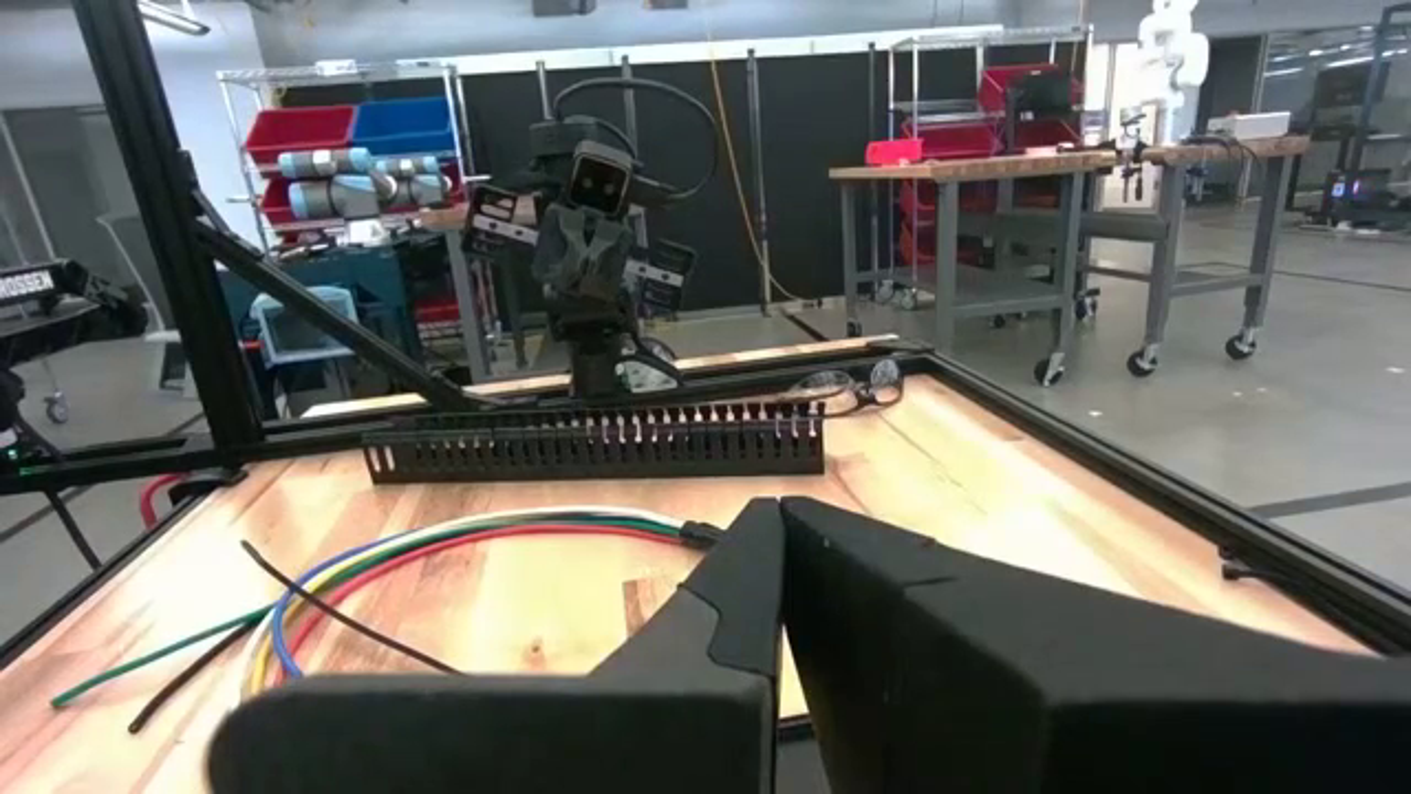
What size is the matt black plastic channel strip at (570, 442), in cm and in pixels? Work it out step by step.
Actual span ≈ 40.5 cm
Endpoints: (364, 448), (823, 436)
Span in pixels = sqrt((823 - 364)^2 + (448 - 436)^2) = 459 px
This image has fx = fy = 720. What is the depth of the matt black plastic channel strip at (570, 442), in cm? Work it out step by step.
Distance from the camera = focal length * actual span / span in pixels = 720 * 40.5 / 459 = 63.5 cm
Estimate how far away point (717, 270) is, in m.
4.885
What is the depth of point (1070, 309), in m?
3.264
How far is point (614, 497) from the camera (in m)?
0.570
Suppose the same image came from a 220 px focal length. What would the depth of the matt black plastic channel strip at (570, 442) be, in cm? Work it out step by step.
Distance from the camera = focal length * actual span / span in pixels = 220 * 40.5 / 459 = 19.4 cm
